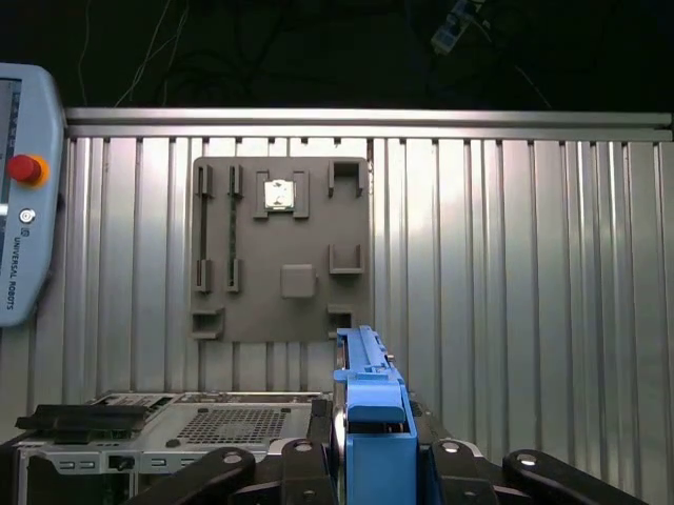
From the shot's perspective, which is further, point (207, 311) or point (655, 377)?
point (655, 377)

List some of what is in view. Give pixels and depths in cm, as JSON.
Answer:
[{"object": "disk", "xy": [371, 422], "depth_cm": 12.9}, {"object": "teach pendant", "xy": [21, 211], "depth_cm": 45.5}, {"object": "grey fixture plate", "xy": [280, 246], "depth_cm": 48.7}]

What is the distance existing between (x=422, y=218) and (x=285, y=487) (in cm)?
44.0

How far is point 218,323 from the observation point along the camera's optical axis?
0.465 meters

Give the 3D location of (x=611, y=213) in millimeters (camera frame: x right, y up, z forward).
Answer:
(342, 56, 514)

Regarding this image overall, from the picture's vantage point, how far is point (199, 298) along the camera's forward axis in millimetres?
475

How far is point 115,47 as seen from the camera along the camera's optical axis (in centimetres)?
135.6

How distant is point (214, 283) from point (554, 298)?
1.337 feet

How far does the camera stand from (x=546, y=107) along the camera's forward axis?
1386mm

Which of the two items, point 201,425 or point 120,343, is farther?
point 120,343

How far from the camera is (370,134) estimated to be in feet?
1.667

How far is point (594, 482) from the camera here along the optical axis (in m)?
0.098

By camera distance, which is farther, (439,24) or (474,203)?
(439,24)

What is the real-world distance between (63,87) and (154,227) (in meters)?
1.206

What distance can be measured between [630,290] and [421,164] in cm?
30.1

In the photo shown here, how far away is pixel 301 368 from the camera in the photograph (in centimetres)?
48.8

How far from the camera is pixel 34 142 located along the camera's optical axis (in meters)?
0.460

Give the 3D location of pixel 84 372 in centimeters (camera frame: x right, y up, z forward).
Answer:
(-29.6, -13.5, 48.4)
